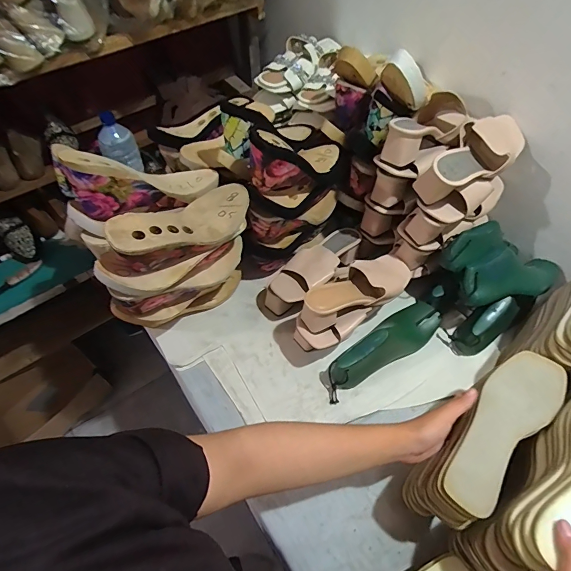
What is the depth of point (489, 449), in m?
0.46
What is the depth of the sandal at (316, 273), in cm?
76.0
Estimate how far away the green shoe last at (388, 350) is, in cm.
69.2
